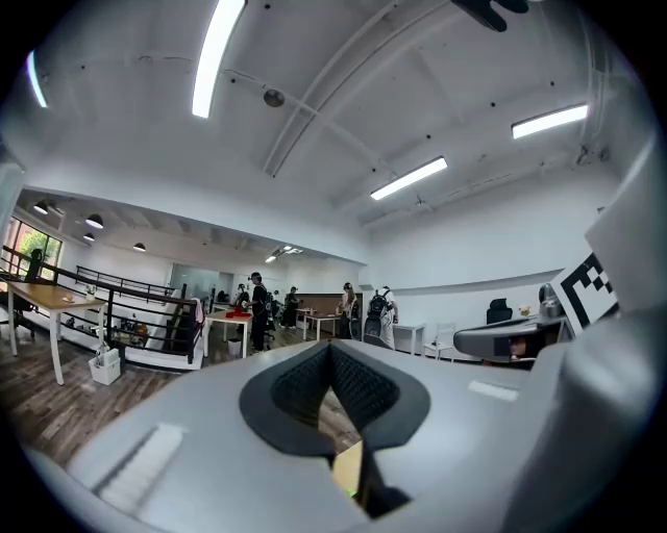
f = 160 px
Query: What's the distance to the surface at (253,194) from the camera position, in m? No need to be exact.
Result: It's roughly 2.6 meters from the lens.
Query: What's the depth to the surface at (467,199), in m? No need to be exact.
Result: About 2.6 meters from the camera.
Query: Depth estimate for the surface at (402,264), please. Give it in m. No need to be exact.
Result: I'd estimate 3.6 meters.
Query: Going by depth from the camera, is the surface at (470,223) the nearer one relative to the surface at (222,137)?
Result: no
